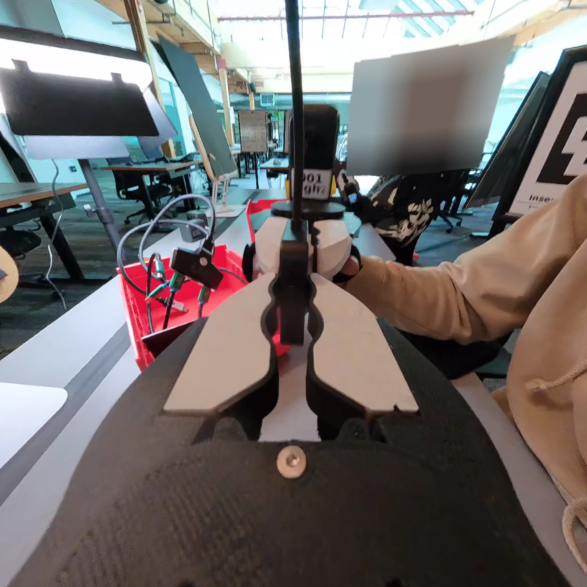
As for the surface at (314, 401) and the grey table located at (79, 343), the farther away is the grey table located at (79, 343).
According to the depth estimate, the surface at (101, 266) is 7.7 feet from the camera.
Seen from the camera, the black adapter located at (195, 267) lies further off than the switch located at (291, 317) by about 1.0 feet.
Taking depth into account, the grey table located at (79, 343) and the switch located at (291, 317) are 1.6 feet apart.
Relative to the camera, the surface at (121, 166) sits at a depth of 9.0 feet.
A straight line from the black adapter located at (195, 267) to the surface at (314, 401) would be 1.3 feet long.
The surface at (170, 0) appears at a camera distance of 14.0 feet.
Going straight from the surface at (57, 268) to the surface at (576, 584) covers 10.7 feet.
